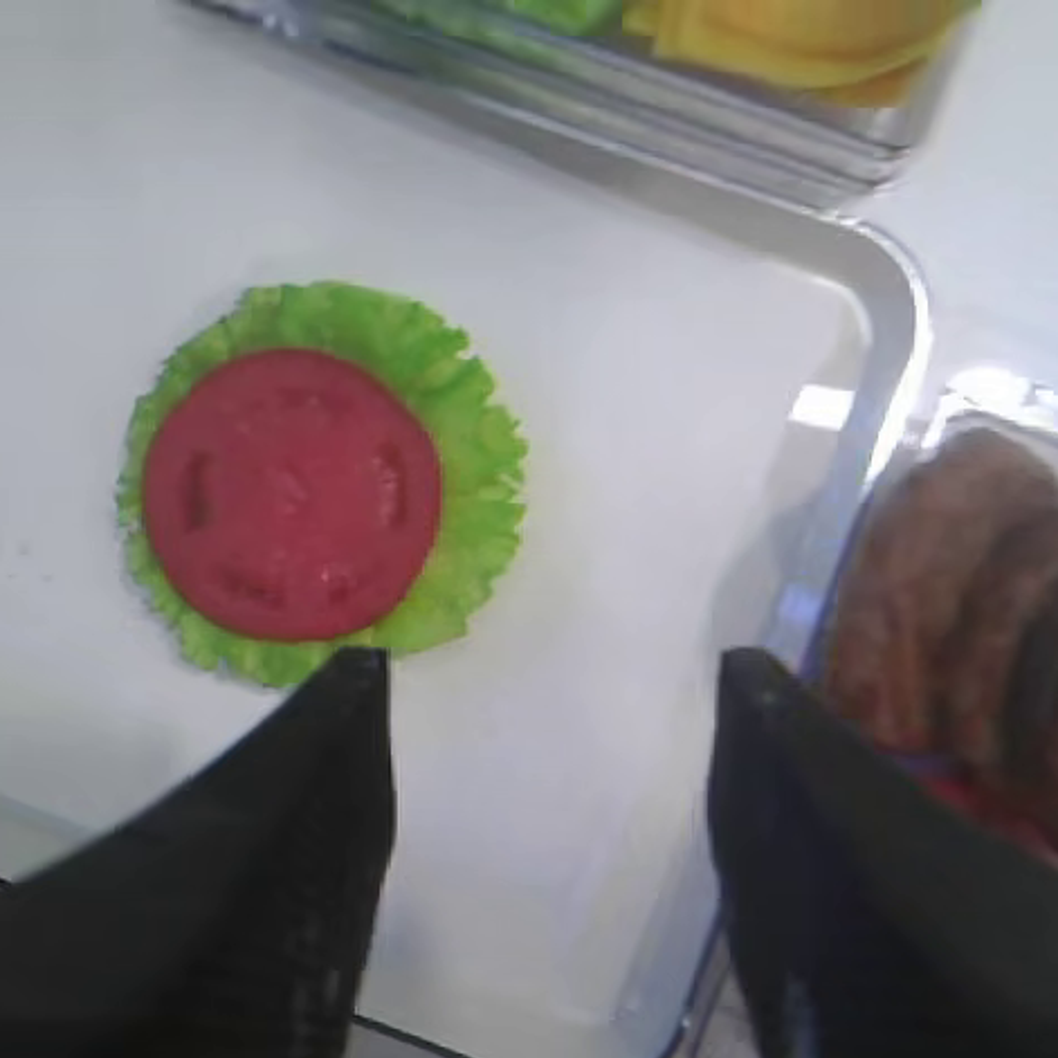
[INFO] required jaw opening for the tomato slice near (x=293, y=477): 8.3 centimetres
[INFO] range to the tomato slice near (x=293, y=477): 30.6 centimetres
